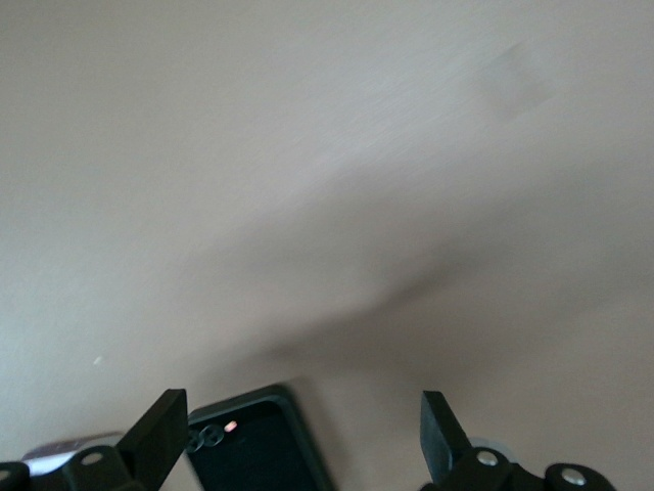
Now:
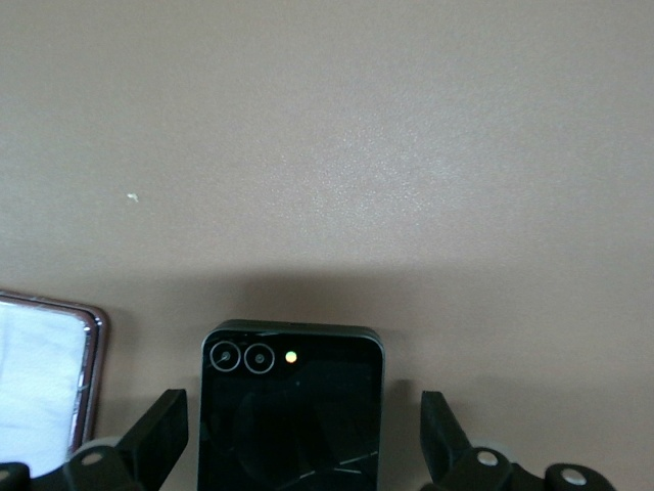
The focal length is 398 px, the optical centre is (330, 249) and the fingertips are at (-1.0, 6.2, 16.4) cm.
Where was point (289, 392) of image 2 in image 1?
[240, 448]
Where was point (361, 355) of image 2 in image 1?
[271, 410]
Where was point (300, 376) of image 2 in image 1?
[242, 436]
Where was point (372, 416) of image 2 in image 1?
[295, 445]
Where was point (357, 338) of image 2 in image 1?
[262, 401]
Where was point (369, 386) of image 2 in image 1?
[283, 427]
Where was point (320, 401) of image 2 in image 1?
[260, 446]
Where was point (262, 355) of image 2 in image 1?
[214, 432]
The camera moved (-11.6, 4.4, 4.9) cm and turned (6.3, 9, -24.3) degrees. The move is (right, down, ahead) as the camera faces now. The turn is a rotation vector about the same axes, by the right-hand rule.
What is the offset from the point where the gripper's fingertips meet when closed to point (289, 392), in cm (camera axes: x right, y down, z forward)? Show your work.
Match in image 1: (240, 448)
Lens distortion: small
With the camera's turn undone = (240, 448) rotated by (-6.3, -9, 24.3) degrees = (70, 444)
Parallax in x = 70 - 289 = -219 px
Pixels from centre = 70 - 330 = -260 px
Depth = (focal length * move right - pixels from centre * move ahead) / parallax = (398 * (-11.6) - (-260) * 4.9) / (-219) = (-4616.8 - (-1274)) / (-219) = -3342.8 / (-219) = 15.3 cm
Right of the camera = (x - centre x) * depth / focal length = (289 - 330) * 15.3 / 398 = -1.6 cm
Down from the camera = (y - centre y) * depth / focal length = (392 - 249) * 15.3 / 398 = 5.5 cm
From the fingertips = (right, down, depth) - fingertips = (-1.6, 5.5, 15.3) - (-1.0, 6.2, 16.4) = (-0.6, -0.7, -1.1) cm
If I closed now, would that point be between the fingertips? yes
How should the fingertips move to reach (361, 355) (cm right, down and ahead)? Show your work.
Match in image 1: (271, 410)
Lens distortion: small
With the camera's turn undone = (271, 410) rotated by (-6.3, -9, 24.3) degrees = (124, 415)
Parallax in x = 124 - 361 = -237 px
Pixels from centre = 124 - 330 = -206 px
Depth = (focal length * move right - pixels from centre * move ahead) / parallax = (398 * (-11.6) - (-206) * 4.9) / (-237) = (-4616.8 - (-1009.4)) / (-237) = -3607.4 / (-237) = 15.2 cm
Right of the camera = (x - centre x) * depth / focal length = (361 - 330) * 15.2 / 398 = 1.2 cm
Down from the camera = (y - centre y) * depth / focal length = (355 - 249) * 15.2 / 398 = 4.0 cm
From the fingertips = (right, down, depth) - fingertips = (1.2, 4.0, 15.2) - (-1.0, 6.2, 16.4) = (2.2, -2.2, -1.2) cm
If I closed now, would that point be between the fingertips? no
